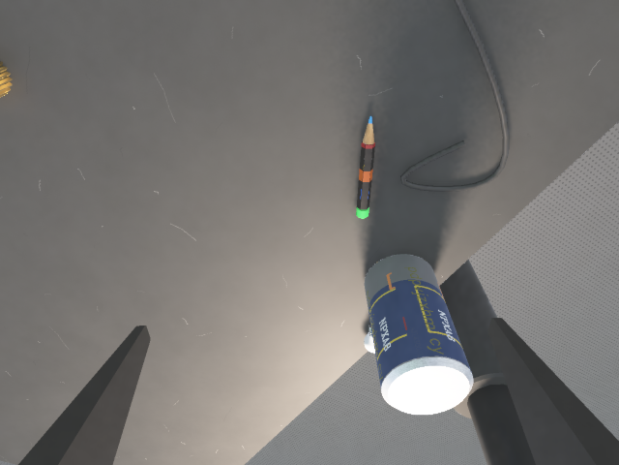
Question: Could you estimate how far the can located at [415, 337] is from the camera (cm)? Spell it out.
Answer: thirty centimetres

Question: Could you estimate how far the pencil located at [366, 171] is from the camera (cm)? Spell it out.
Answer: thirty-three centimetres

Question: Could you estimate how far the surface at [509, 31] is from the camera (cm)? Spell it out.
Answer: twenty-eight centimetres

